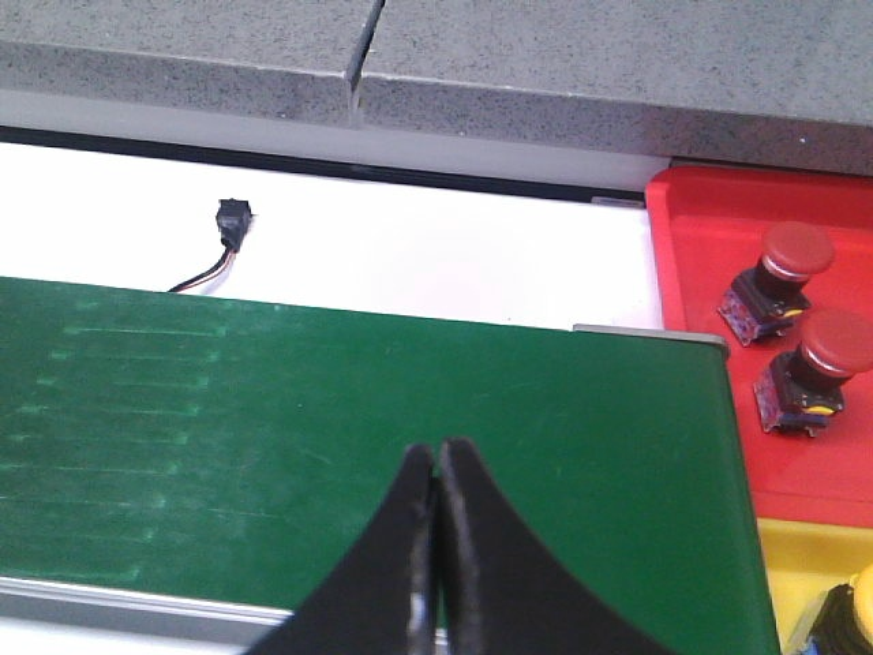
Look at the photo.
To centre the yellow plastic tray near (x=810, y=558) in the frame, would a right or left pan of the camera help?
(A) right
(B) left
(A) right
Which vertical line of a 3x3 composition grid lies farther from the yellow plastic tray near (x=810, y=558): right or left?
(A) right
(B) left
(B) left
